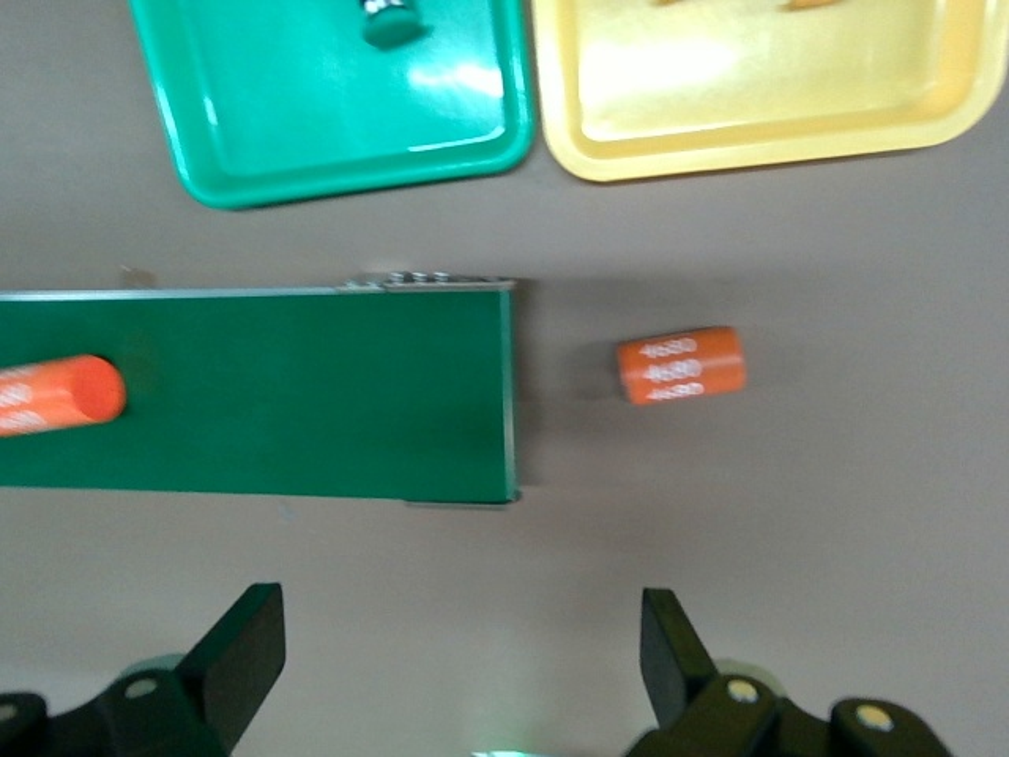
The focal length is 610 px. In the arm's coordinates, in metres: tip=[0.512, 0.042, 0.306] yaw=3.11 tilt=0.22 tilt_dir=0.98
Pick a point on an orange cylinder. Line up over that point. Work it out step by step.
Orange cylinder: pixel (79, 390)
Where the gripper would land: (538, 337)
Error right in the picture ≈ -0.299 m
Error up in the picture ≈ -0.017 m
Picture right, in the arm's axes = (cos(yaw), sin(yaw)) = (cos(3.11), sin(3.11)) = (-1.000, 0.032)
Picture up, in the arm's axes = (-sin(yaw), cos(yaw)) = (-0.032, -1.000)
Move = error right · picture right + error up · picture up = -0.299 · (-1.000, 0.032) + (-0.017) · (-0.032, -1.000) = (0.300, 0.007) m
Target = tip + move = (0.512, 0.042) + (0.300, 0.007) = (0.812, 0.049) m
Distance to move = √(0.300² + 0.007²) = 0.300 m
Lined up before the move (within 0.02 m)? 0.300 ≥ 0.02, so no
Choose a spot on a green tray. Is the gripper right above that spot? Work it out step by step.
Green tray: pixel (281, 109)
Where the gripper would land: (538, 337)
Error right in the picture ≈ -0.181 m
Error up in the picture ≈ 0.162 m
Picture right, in the arm's axes = (cos(yaw), sin(yaw)) = (cos(3.11), sin(3.11)) = (-1.000, 0.032)
Picture up, in the arm's axes = (-sin(yaw), cos(yaw)) = (-0.032, -1.000)
Move = error right · picture right + error up · picture up = -0.181 · (-1.000, 0.032) + 0.162 · (-0.032, -1.000) = (0.176, -0.168) m
Target = tip + move = (0.512, 0.042) + (0.176, -0.168) = (0.688, -0.126) m
Distance to move = √(0.176² + (-0.168)²) = 0.243 m
Lined up (within 0.02 m)? 0.243 ≥ 0.02, so no
